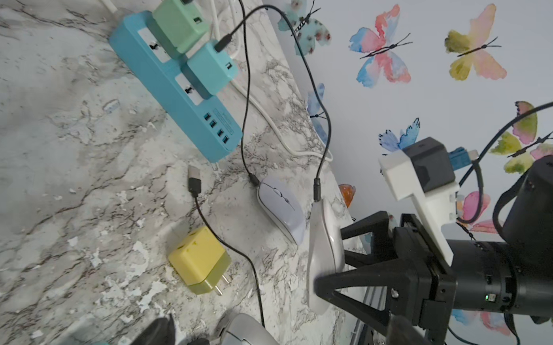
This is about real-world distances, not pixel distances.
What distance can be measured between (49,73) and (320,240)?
0.253 meters

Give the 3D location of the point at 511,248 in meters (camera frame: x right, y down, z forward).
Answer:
(0.182, 0.055, 0.206)

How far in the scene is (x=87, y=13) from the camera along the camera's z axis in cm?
25.8

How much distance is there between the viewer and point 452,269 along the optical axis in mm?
200

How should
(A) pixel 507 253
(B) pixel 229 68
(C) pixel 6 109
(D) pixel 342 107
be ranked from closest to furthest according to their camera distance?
(C) pixel 6 109, (A) pixel 507 253, (B) pixel 229 68, (D) pixel 342 107

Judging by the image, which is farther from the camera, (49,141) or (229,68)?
(229,68)

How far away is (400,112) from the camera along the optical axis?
59.7 centimetres

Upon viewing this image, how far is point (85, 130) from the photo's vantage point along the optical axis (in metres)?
0.221

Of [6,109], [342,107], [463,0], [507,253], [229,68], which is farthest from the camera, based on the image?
[342,107]

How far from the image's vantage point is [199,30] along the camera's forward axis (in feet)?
0.874

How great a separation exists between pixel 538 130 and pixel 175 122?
24.74 inches

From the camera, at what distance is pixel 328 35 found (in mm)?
632

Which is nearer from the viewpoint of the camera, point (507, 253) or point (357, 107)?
point (507, 253)

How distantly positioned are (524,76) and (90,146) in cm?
67.5

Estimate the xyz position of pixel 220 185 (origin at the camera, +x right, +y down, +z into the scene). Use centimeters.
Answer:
(-6.8, 1.5, 32.5)

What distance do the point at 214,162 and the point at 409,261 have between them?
22.7cm

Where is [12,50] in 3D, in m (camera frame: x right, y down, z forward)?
(-0.196, -0.085, 0.198)

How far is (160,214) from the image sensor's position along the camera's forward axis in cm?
25.0

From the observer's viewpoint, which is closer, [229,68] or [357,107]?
[229,68]

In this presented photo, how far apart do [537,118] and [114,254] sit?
0.686 metres

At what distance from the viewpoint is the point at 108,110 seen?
0.243 meters

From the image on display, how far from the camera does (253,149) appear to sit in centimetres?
40.3
